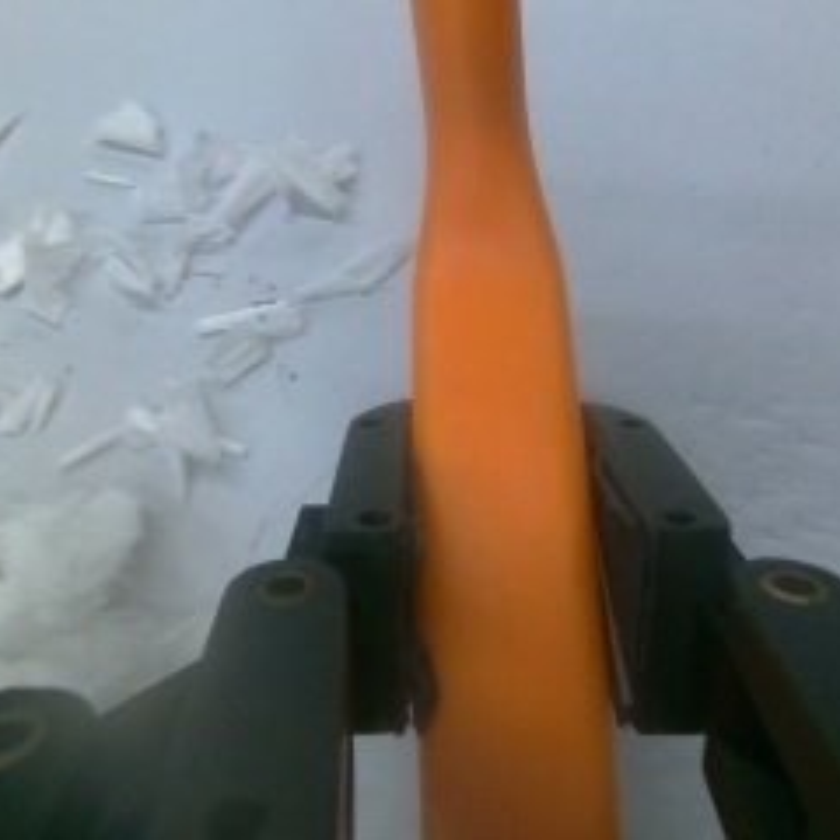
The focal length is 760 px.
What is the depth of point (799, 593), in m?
0.07
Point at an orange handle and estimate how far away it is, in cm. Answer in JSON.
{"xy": [516, 743], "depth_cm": 7.6}
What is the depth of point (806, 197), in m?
0.20
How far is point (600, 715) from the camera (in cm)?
7.8
